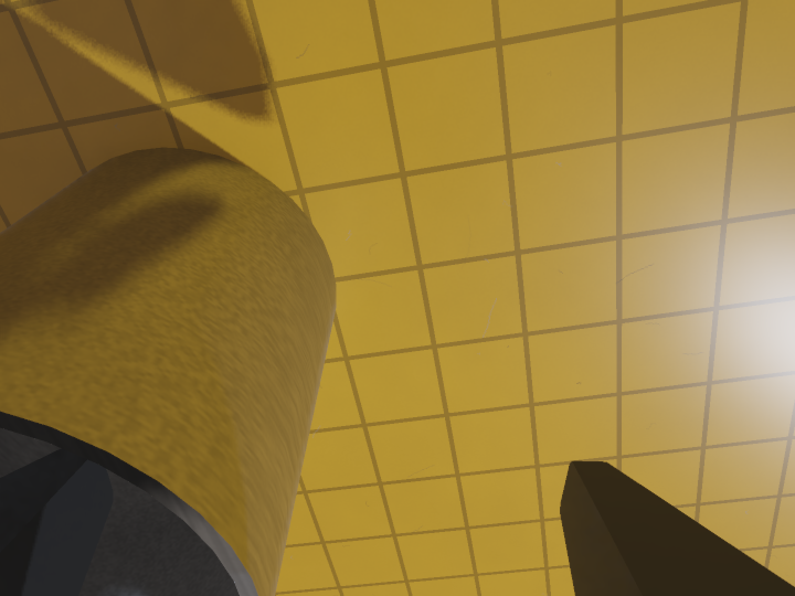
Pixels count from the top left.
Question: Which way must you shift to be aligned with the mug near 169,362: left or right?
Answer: My answer: left.

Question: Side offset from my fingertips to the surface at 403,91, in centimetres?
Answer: It's 1.3 centimetres right.

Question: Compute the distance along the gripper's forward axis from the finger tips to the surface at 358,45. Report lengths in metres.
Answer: Still 0.082 metres.

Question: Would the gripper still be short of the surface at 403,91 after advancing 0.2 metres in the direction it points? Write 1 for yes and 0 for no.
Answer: 0

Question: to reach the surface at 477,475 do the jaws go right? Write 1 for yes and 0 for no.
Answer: 1

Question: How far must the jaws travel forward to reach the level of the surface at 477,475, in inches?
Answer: Close to 3.2 inches.

